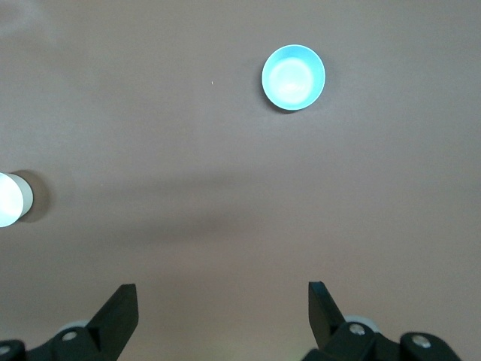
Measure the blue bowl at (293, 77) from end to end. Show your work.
True size ≈ 12.5 cm
Opposite edges: (270, 101), (316, 54)
Apparent size = √((316 - 270)² + (101 - 54)²) = 66 px
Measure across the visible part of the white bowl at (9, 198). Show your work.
True size ≈ 9.6 cm
Opposite edges: (16, 175), (16, 221)
Apparent size = 221 - 175 = 46 px
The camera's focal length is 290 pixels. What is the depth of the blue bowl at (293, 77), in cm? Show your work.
Depth = focal length × true size / apparent size = 290 × 12.5 / 66 = 54.9 cm
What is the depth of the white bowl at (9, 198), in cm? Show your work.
Depth = focal length × true size / apparent size = 290 × 9.6 / 46 = 60.5 cm
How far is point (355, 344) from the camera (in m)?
0.096
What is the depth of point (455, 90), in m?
0.576
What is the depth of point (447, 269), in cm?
63.5
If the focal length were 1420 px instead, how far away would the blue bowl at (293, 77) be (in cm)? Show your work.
Depth = focal length × true size / apparent size = 1420 × 12.5 / 66 = 268.9 cm
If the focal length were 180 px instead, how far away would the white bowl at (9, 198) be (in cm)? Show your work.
Depth = focal length × true size / apparent size = 180 × 9.6 / 46 = 37.6 cm
